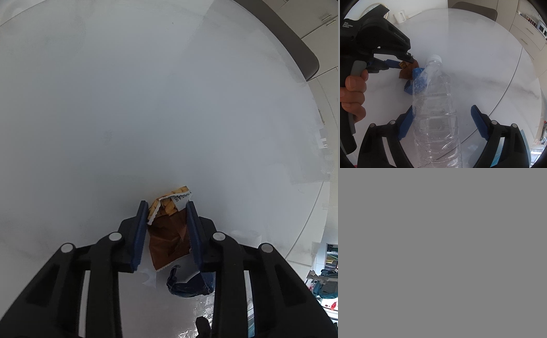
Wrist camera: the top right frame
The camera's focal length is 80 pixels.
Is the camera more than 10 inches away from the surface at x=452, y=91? no
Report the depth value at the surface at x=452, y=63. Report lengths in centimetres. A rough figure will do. Estimated at 18 centimetres.
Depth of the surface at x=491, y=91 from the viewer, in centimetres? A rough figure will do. It's roughly 15 centimetres from the lens.
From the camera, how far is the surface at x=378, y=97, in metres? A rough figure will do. Around 0.16 metres.
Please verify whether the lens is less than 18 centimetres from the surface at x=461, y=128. yes
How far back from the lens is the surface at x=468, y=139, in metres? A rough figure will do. About 0.12 metres from the camera.
